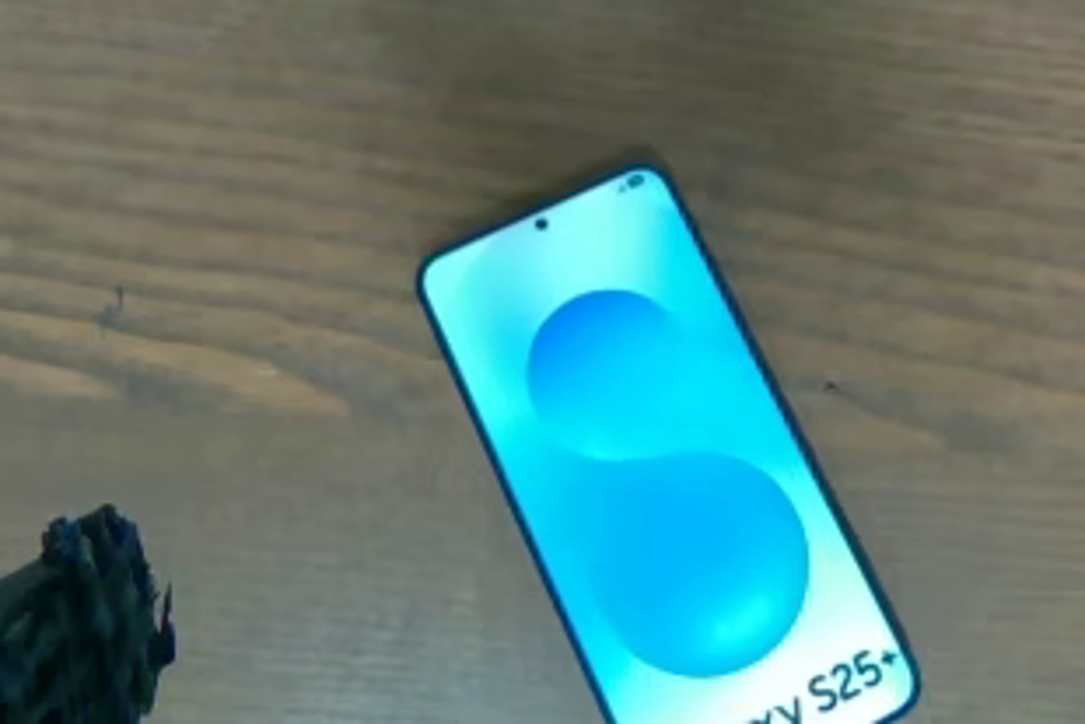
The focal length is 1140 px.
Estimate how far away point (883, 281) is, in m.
0.32
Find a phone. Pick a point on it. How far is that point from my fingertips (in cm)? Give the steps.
Where the fingertips would meet: at (649, 616), depth ≈ 9.5 cm
Phone: at (747, 662), depth ≈ 28.1 cm
Forward = object depth - fingertip depth = 28.1 - 9.5 = 18.6 cm
Right of the fingertips ≈ 2.2 cm
Down from the fingertips ≈ 7.7 cm
Total distance = √(forward² + right² + down²) = √(18.6² + 2.2² + 7.7²) = 20.3 cm
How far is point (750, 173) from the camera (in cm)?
32.8
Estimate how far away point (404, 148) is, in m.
0.32
